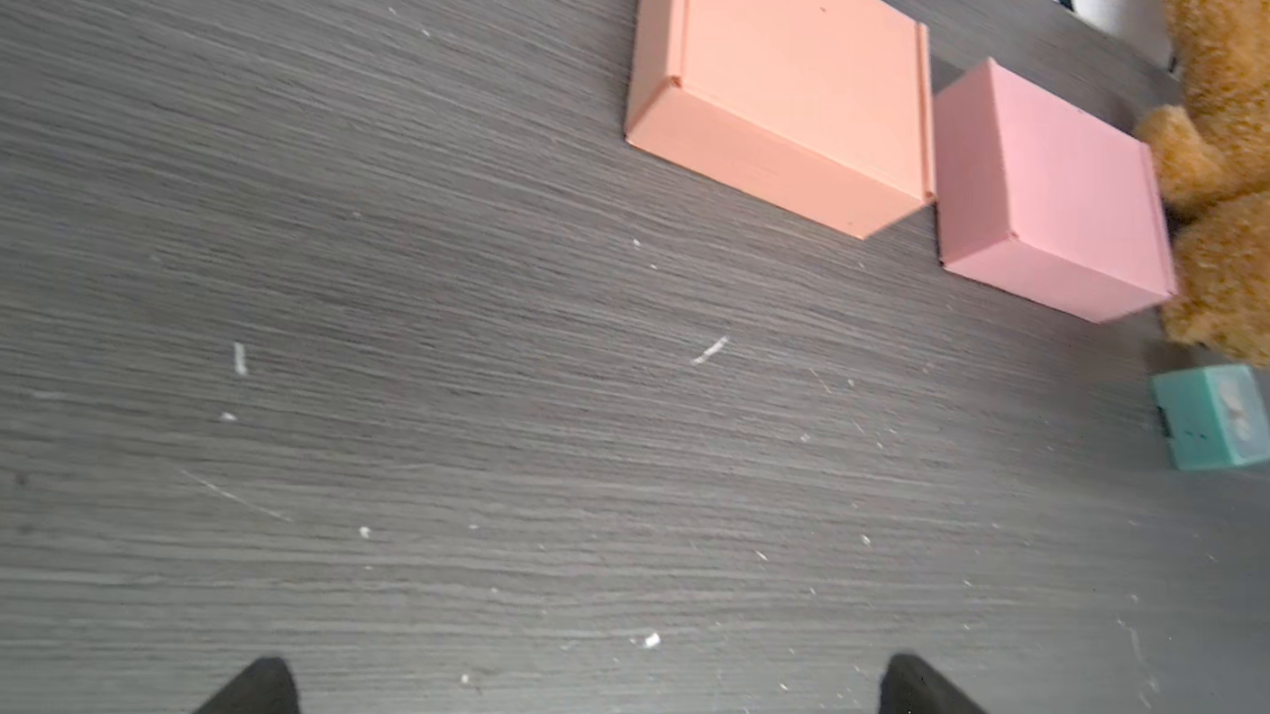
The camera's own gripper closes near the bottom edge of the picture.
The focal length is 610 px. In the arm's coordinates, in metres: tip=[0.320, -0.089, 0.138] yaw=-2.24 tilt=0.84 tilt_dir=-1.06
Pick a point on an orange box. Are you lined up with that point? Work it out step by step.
Orange box: pixel (778, 68)
Going straight down, the gripper lands at: (430, 618)
Error right in the image ≈ 0.131 m
Error up in the image ≈ 0.212 m
Image right, in the arm's axes = (cos(yaw), sin(yaw)) = (cos(-2.24), sin(-2.24)) = (-0.620, -0.784)
Image up, in the arm's axes = (-sin(yaw), cos(yaw)) = (0.784, -0.620)
Move = error right * image right + error up * image up = 0.131 * (-0.620, -0.784) + 0.212 * (0.784, -0.620) = (0.085, -0.234) m
Goal = tip + move = (0.320, -0.089) + (0.085, -0.234) = (0.405, -0.323) m
Distance to move = sqrt(0.085^2 + (-0.234)^2) = 0.249 m
Lined up (within 0.02 m)? 0.249 >= 0.02, so no
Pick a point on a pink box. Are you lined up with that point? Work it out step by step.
Pink box: pixel (1048, 196)
Going straight down, the gripper lands at: (430, 618)
Error right in the image ≈ 0.319 m
Error up in the image ≈ 0.193 m
Image right, in the arm's axes = (cos(yaw), sin(yaw)) = (cos(-2.24), sin(-2.24)) = (-0.620, -0.784)
Image up, in the arm's axes = (-sin(yaw), cos(yaw)) = (0.784, -0.620)
Move = error right * image right + error up * image up = 0.319 * (-0.620, -0.784) + 0.193 * (0.784, -0.620) = (-0.046, -0.370) m
Goal = tip + move = (0.320, -0.089) + (-0.046, -0.370) = (0.274, -0.459) m
Distance to move = sqrt((-0.046)^2 + (-0.370)^2) = 0.373 m
Lined up (within 0.02 m)? 0.373 >= 0.02, so no
